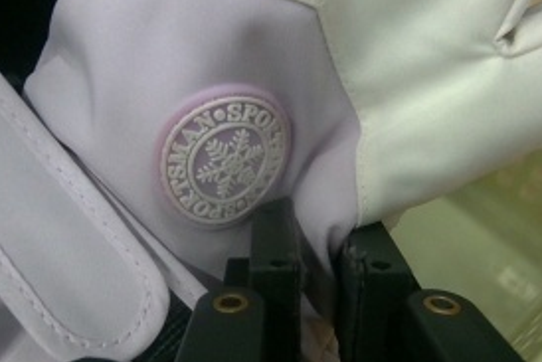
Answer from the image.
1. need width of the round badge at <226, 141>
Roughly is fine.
Approx. 3 cm
